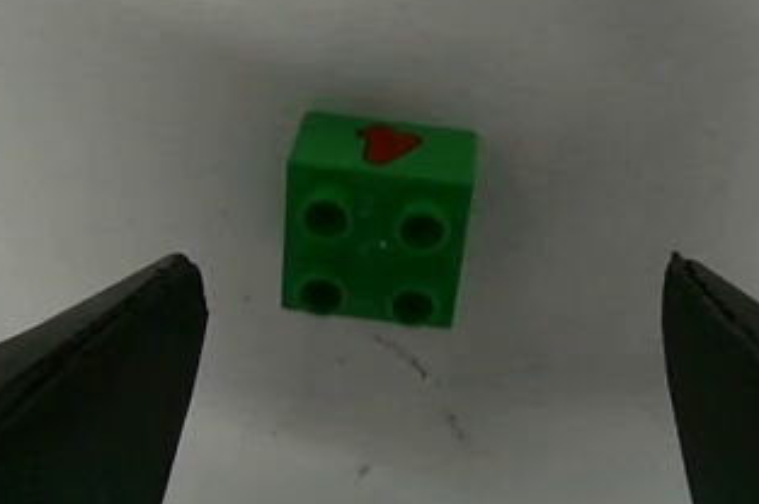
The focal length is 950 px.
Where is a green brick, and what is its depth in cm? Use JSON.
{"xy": [381, 190], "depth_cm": 15.8}
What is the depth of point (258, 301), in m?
0.195
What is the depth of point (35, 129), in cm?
17.6
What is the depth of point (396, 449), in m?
0.216
